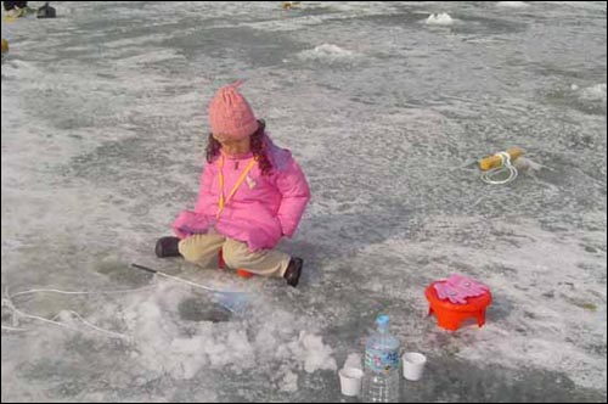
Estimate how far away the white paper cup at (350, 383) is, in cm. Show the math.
Edge pixels: (350, 366), (350, 396)
True span ≈ 12.1 cm
Span in the image = 396 - 366 = 30 px
Focal length ≈ 750 px
Distance from the camera = focal length · true span / span in the image = 750 · 12.1 / 30 = 302.5 cm
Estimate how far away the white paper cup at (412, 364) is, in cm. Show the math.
Edge pixels: (413, 351), (413, 381)
True span ≈ 12.3 cm
Span in the image = 381 - 351 = 30 px
Distance from the camera = focal length · true span / span in the image = 750 · 12.3 / 30 = 307.5 cm
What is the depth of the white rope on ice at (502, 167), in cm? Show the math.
Edge pixels: (481, 174), (518, 174)
True span ≈ 27.5 cm
Span in the image = 518 - 481 = 37 px
Distance from the camera = focal length · true span / span in the image = 750 · 27.5 / 37 = 557.4 cm
